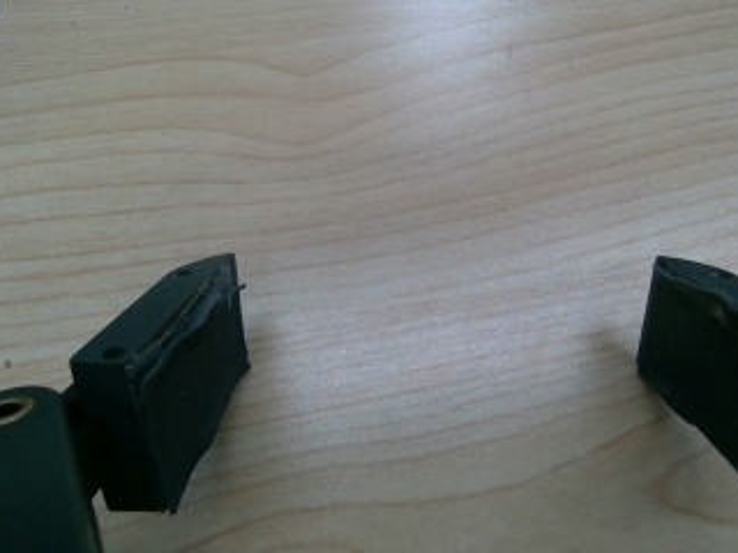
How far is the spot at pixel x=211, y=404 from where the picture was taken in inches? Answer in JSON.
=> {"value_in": 3.1}
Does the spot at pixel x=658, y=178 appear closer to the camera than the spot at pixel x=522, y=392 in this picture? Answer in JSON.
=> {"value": false}
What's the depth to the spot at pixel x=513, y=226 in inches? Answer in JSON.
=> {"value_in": 4.6}
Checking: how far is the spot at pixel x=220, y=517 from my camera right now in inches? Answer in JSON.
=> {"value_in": 3.6}
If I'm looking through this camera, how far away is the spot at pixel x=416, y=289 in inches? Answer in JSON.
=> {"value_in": 4.4}
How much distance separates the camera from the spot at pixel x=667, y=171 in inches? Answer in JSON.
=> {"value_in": 4.8}
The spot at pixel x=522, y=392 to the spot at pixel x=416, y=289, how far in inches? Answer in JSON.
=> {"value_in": 1.2}
